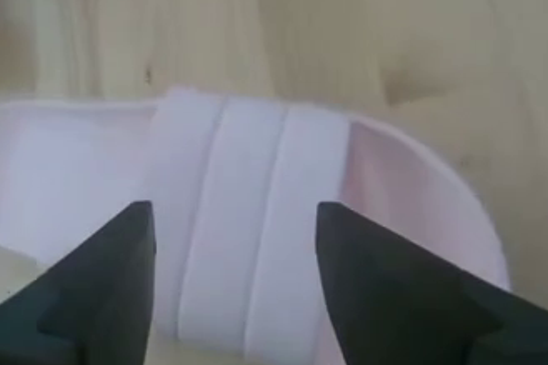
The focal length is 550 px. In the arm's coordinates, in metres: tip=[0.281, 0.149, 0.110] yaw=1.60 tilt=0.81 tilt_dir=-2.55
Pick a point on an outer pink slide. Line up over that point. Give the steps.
Outer pink slide: pixel (235, 162)
Going straight down, the gripper lands at: (377, 266)
Gap right in the image ≈ -0.034 m
Gap up in the image ≈ 0.033 m
Image right, in the arm's axes = (cos(yaw), sin(yaw)) = (cos(1.60), sin(1.60)) = (-0.029, 1.000)
Image up, in the arm's axes = (-sin(yaw), cos(yaw)) = (-1.000, -0.029)
Move = gap right * image right + gap up * image up = -0.034 * (-0.029, 1.000) + 0.033 * (-1.000, -0.029) = (-0.032, -0.035) m
New position = tip + move = (0.281, 0.149) + (-0.032, -0.035) = (0.249, 0.114) m
Length of the move = sqrt((-0.032)^2 + (-0.035)^2) = 0.047 m
Lined up to begin with (within 0.02 m)? 0.047 >= 0.02, so no
